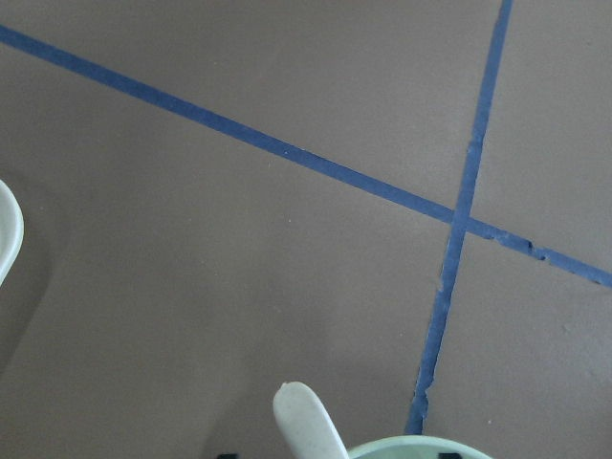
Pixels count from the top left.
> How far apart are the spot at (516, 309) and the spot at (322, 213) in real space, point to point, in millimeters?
129 millimeters.
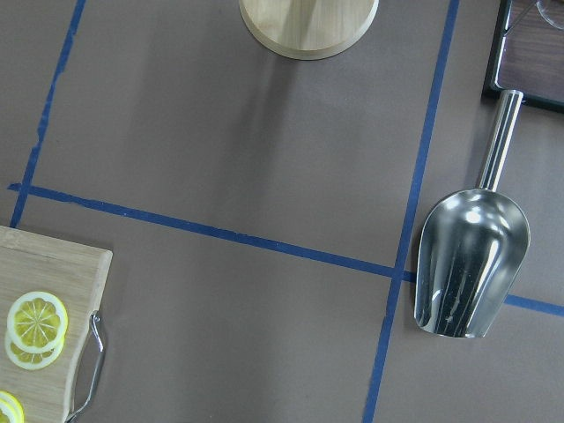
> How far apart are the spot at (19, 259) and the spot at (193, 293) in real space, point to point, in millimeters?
177 millimeters.
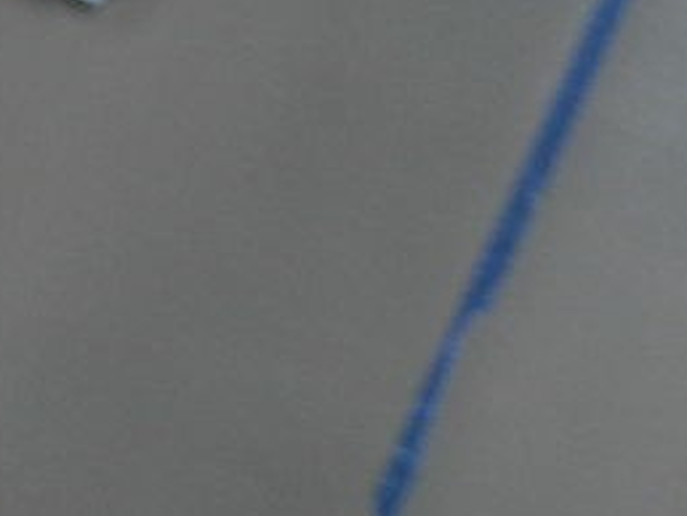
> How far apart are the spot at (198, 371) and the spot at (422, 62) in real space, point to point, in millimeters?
126 millimeters.
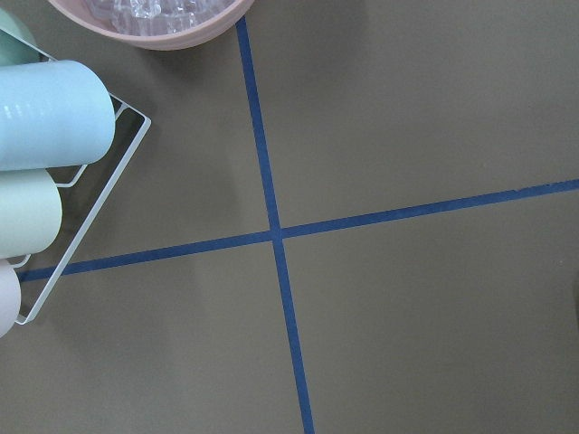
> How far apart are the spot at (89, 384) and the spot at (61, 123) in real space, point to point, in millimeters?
265 millimeters.
